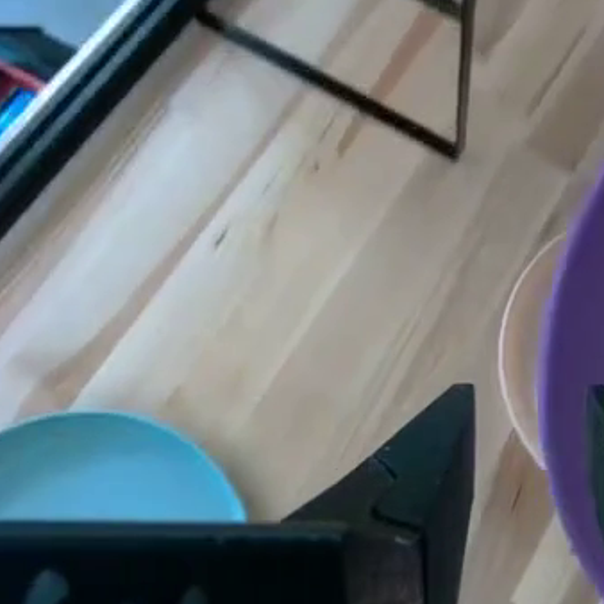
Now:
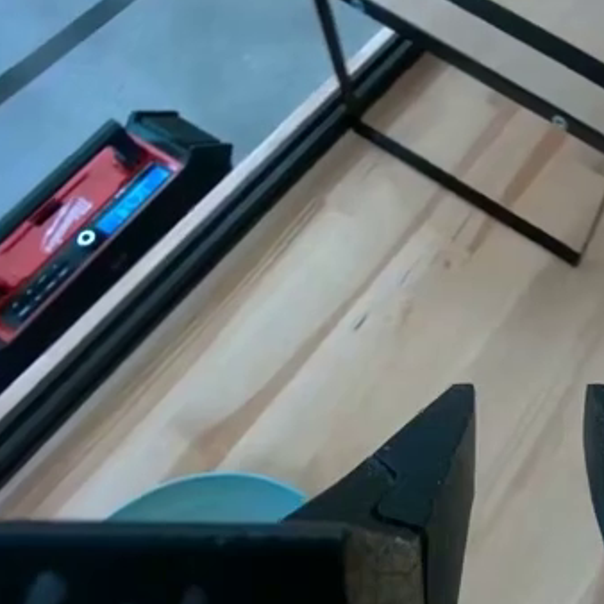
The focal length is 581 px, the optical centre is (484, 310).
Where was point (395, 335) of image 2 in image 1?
[261, 248]
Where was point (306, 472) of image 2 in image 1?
[170, 404]
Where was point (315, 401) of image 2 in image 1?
[176, 326]
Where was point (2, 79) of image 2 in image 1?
out of view
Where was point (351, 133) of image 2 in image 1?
[195, 23]
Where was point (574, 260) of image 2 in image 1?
[453, 153]
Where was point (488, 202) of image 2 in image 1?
[357, 96]
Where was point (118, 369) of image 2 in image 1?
out of view
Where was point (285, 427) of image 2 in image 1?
[144, 357]
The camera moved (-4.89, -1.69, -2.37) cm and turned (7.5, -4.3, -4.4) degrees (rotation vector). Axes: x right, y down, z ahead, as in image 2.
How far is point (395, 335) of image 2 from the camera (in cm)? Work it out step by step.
In image 1: (261, 248)
Lens distortion: small
Without the rotation = (261, 248) rotated by (-7.5, 4.3, 4.4) degrees = (313, 310)
Shift in x = 313 − 395 = -82 px
Pixels from centre = 313 − 484 = -171 px
Depth = (focal length × move right − pixels from centre × move ahead) ÷ shift = (581 × (-4.89) − (-171) × (-2.37)) ÷ (-82) = (-2841.09 − 405.27) ÷ (-82) = -3246.36 ÷ (-82) = 39.6 cm
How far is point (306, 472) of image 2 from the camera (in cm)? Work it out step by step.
In image 1: (170, 404)
Lens distortion: small
Without the rotation = (170, 404) rotated by (-7.5, 4.3, 4.4) degrees = (208, 456)
Shift in x = 208 − 306 = -98 px
Pixels from centre = 208 − 484 = -276 px
Depth = (focal length × move right − pixels from centre × move ahead) ÷ shift = (581 × (-4.89) − (-276) × (-2.37)) ÷ (-98) = (-2841.09 − 654.12) ÷ (-98) = -3495.21 ÷ (-98) = 35.7 cm
